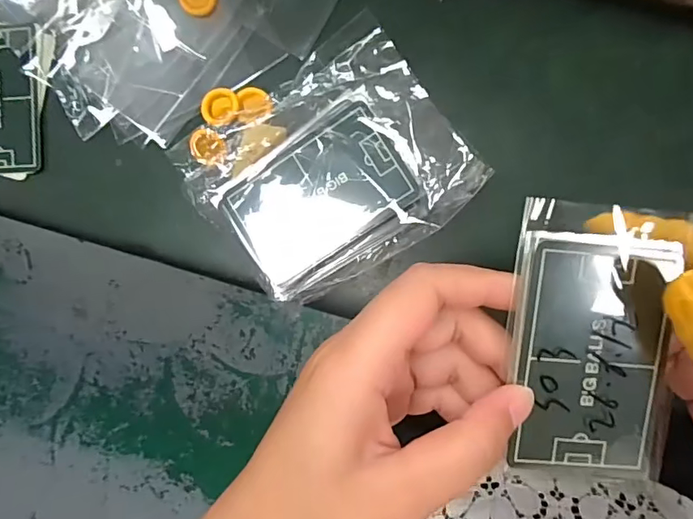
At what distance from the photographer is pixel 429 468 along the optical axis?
0.16 metres

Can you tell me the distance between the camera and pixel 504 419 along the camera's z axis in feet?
0.55

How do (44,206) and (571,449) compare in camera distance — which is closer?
(571,449)

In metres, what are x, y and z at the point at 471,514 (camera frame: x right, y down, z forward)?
(0.084, 0.171, 0.333)

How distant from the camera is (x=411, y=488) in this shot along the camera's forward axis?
6.10 inches

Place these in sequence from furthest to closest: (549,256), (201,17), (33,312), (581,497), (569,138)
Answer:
(33,312) → (581,497) → (201,17) → (569,138) → (549,256)

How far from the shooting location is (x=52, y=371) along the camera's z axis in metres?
1.16

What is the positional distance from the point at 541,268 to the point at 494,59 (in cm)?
13.1

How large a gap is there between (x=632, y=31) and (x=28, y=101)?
326 mm

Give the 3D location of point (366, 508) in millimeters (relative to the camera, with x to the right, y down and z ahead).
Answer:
(6, 75, 151)

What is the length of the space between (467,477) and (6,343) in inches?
51.76

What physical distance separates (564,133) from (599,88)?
26mm

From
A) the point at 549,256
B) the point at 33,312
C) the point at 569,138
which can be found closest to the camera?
the point at 549,256

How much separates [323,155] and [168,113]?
10.1cm

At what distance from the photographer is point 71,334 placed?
1122 mm

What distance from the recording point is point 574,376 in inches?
7.08

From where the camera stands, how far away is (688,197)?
238 mm

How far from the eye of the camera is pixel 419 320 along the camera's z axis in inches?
6.62

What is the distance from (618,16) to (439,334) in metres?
0.19

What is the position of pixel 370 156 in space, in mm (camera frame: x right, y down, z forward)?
(12, -50, 245)

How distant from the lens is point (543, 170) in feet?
0.83

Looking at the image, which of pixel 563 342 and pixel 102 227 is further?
pixel 102 227

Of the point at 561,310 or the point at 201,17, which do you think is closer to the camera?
the point at 561,310
